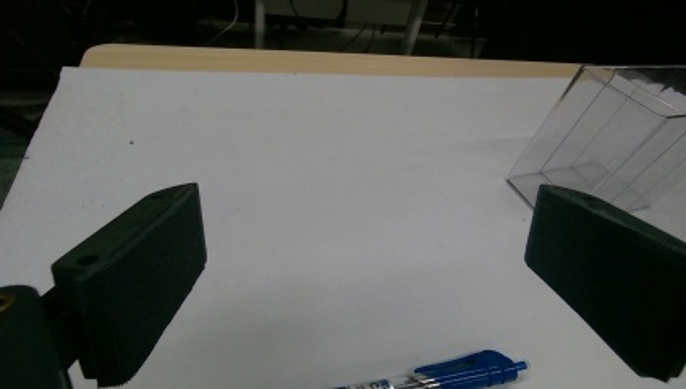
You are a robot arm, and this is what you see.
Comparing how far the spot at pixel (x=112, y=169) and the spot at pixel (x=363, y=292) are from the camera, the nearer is the spot at pixel (x=363, y=292).
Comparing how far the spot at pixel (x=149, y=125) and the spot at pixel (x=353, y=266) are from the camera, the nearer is the spot at pixel (x=353, y=266).
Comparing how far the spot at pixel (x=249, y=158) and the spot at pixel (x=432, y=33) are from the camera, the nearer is the spot at pixel (x=249, y=158).
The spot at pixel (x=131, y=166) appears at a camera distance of 23.6 cm.
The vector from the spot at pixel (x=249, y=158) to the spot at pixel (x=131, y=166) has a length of 7.8 cm.
